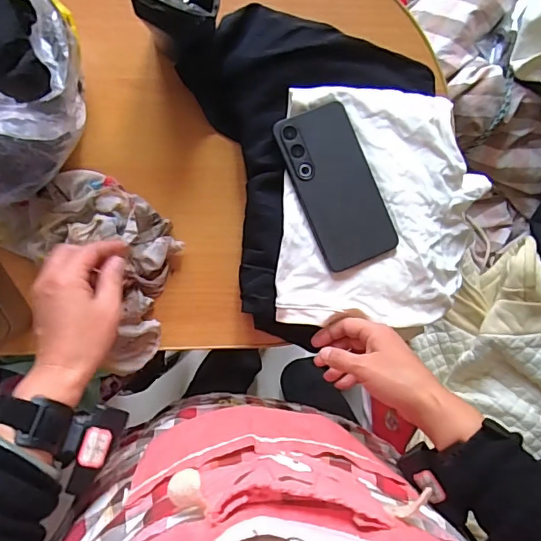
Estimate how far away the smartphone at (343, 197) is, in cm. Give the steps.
Edges: (303, 112), (365, 262)
Physical size parallel to the image plane ≈ 16.5 cm
Size in pixels = √((365 - 303)² + (262 - 112)²) = 162 px
Focal length ≈ 490 px
Distance from the camera = focal length × physical size / size in pixels = 490 × 16.5 / 162 = 49.9 cm
